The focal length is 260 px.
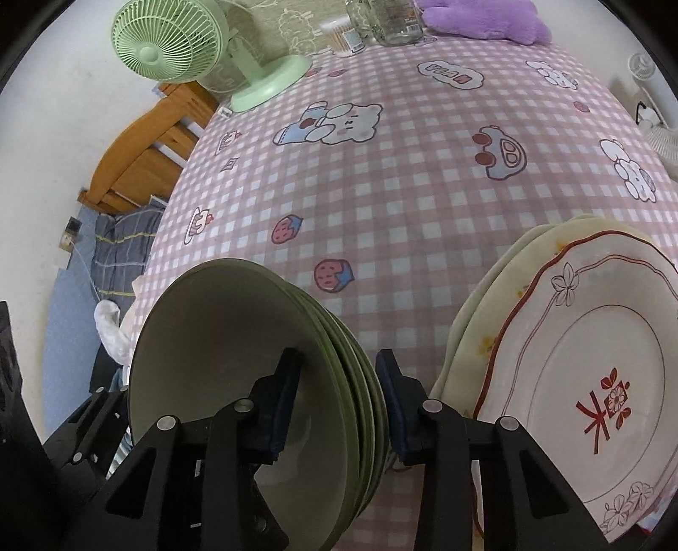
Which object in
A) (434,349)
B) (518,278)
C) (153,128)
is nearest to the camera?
(518,278)

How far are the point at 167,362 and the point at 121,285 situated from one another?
3.075ft

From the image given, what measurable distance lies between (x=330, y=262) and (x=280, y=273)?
1.76 inches

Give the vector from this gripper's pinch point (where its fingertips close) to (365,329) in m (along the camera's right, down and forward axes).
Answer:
(0.018, -0.011, 0.038)

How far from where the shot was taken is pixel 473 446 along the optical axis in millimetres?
62

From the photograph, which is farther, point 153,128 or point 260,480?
point 153,128

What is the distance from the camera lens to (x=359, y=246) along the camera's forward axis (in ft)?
0.614

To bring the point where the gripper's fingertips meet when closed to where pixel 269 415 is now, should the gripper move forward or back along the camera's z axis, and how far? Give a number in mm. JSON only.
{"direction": "back", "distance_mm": 55}

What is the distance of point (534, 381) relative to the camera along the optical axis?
91 mm

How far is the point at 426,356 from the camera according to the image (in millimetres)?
148

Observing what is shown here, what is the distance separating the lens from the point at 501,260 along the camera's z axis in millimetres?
112

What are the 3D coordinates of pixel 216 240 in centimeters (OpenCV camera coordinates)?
(-13.0, -5.4, 25.8)

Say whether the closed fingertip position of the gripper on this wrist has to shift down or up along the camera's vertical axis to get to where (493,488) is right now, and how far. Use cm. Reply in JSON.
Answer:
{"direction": "down", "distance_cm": 2.1}

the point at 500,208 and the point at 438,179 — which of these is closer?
the point at 500,208

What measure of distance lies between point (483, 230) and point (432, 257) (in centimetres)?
4.2

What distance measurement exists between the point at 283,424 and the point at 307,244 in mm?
153

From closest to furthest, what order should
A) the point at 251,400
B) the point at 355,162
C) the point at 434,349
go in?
the point at 251,400 → the point at 434,349 → the point at 355,162

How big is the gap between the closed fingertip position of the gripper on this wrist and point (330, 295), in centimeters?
6.5

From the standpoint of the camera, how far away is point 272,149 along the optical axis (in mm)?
272

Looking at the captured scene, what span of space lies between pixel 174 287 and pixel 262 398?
6.5 cm

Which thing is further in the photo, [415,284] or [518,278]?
[415,284]

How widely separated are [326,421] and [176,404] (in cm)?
8.5

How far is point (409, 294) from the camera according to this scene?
0.163 meters

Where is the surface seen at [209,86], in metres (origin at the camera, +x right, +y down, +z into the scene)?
(-0.309, -0.493, 0.429)

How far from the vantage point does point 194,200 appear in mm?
311

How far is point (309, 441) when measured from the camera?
11.3 centimetres

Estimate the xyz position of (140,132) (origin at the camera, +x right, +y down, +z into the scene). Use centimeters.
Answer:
(-57.2, -46.1, 49.3)
